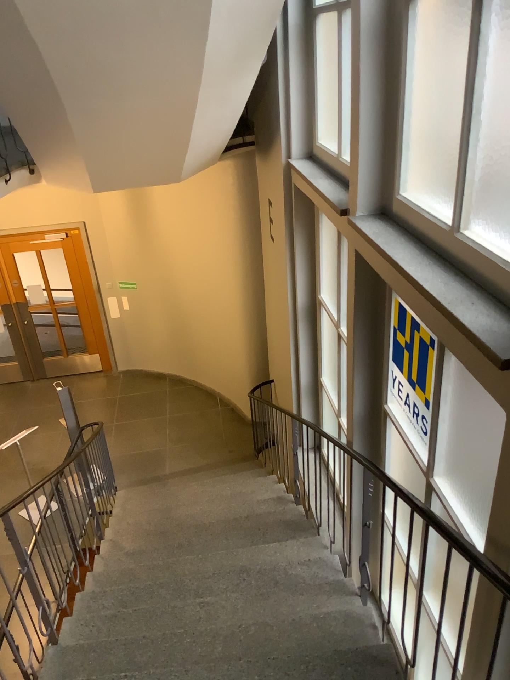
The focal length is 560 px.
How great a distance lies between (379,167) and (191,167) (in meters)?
2.36

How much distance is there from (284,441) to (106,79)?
3099 millimetres

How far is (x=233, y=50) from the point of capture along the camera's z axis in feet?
9.61

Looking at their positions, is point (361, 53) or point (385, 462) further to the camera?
point (385, 462)

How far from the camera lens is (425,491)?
2.82m

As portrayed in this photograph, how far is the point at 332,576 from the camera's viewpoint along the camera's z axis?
10.9 feet

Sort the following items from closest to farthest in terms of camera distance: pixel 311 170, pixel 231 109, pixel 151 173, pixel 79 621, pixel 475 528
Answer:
pixel 475 528 → pixel 79 621 → pixel 231 109 → pixel 311 170 → pixel 151 173

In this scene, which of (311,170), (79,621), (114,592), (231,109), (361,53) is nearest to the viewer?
(361,53)

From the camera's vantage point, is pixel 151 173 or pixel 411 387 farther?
pixel 151 173

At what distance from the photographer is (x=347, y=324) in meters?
3.76

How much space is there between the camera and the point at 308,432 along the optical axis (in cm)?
431

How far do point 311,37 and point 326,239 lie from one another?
141 centimetres

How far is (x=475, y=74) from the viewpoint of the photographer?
6.35 ft

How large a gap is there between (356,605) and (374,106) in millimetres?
2474

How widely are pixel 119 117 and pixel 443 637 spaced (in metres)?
3.10

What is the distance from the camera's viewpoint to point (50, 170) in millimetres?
4418

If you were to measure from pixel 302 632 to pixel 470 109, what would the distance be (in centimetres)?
242

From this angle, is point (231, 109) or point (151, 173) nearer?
point (231, 109)

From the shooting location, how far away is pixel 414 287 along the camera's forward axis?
211 cm

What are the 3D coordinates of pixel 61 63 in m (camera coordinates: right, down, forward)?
(-0.92, -1.28, 2.67)

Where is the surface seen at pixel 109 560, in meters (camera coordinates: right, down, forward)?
(-1.00, 1.58, 3.89)

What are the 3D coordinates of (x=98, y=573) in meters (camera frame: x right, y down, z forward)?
(-1.01, 1.57, 3.66)

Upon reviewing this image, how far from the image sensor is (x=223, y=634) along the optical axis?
2.76m
